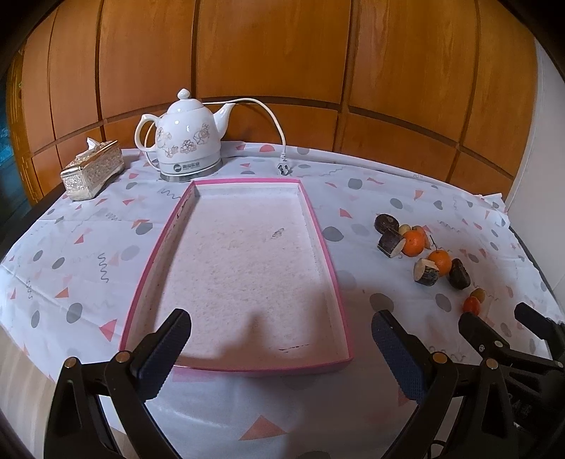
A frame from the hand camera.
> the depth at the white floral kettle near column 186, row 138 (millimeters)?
362 mm
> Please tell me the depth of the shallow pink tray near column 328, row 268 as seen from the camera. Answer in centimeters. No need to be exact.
21 cm
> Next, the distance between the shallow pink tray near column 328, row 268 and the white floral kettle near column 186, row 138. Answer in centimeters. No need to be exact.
36 cm
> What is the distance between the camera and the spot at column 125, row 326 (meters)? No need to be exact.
0.14 m
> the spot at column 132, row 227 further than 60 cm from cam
No
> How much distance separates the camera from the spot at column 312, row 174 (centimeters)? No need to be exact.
45 cm
